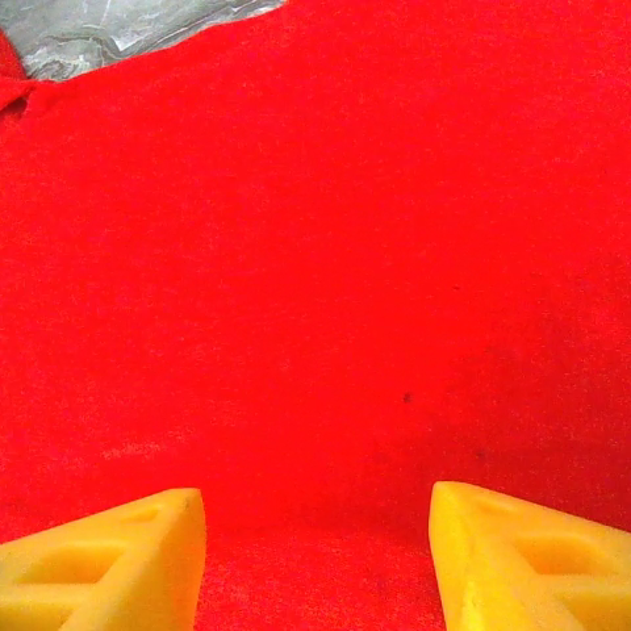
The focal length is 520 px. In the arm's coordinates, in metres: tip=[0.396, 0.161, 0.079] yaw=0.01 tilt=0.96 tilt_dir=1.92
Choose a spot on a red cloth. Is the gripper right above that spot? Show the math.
Red cloth: pixel (320, 259)
Where the gripper would land: (406, 524)
Gap right in the image: about -0.021 m
Gap up in the image: about 0.088 m
Image right, in the arm's axes = (cos(yaw), sin(yaw)) = (cos(0.01), sin(0.01)) = (1.000, 0.010)
Image up, in the arm's axes = (-sin(yaw), cos(yaw)) = (-0.010, 1.000)
Move = gap right * image right + gap up * image up = -0.021 * (1.000, 0.010) + 0.088 * (-0.010, 1.000) = (-0.022, 0.088) m
New position = tip + move = (0.396, 0.161) + (-0.022, 0.088) = (0.374, 0.249) m
Distance to move = sqrt((-0.022)^2 + 0.088^2) = 0.091 m
Lined up (within 0.02 m)? 0.091 >= 0.02, so no
